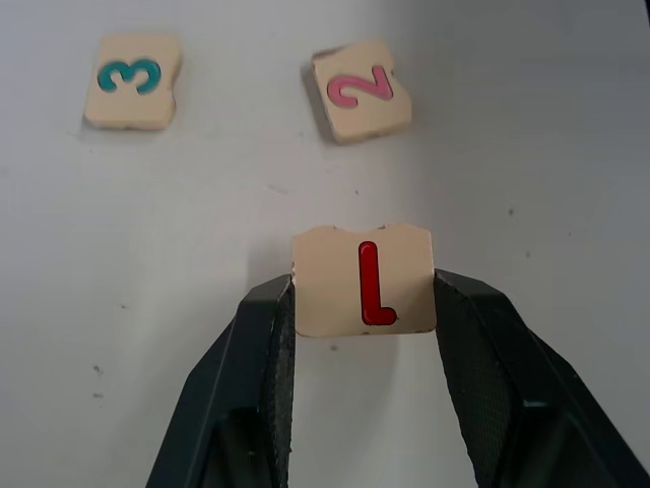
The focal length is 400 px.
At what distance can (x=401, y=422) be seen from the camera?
10.3 centimetres

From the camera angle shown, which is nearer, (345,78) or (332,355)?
(332,355)

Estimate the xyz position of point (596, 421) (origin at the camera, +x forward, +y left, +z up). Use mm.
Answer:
(56, -39, -25)

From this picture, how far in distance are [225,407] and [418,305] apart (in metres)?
0.052

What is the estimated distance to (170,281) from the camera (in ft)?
0.377

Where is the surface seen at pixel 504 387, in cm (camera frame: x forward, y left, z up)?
(6.1, -2.8, -2.2)

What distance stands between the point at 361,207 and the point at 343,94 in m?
0.039

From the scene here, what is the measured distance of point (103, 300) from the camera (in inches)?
4.44

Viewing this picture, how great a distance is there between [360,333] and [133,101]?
10.4cm

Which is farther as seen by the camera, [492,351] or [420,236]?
[420,236]

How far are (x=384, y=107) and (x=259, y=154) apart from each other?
0.044 metres

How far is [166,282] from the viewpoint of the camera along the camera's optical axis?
0.115 metres

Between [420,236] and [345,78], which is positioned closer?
[420,236]

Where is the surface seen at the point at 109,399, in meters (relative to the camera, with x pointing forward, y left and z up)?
(0.105, 0.057, -0.041)

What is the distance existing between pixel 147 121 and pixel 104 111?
15mm

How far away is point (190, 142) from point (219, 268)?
0.044 meters

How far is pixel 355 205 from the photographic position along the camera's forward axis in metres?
0.124

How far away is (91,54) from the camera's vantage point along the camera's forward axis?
0.453 feet

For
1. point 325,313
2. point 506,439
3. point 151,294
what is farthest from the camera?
point 151,294

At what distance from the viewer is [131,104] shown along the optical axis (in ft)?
0.424

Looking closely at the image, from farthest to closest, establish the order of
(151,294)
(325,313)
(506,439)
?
(151,294), (325,313), (506,439)

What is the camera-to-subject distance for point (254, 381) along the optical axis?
6.0 centimetres

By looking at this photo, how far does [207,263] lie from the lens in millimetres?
117
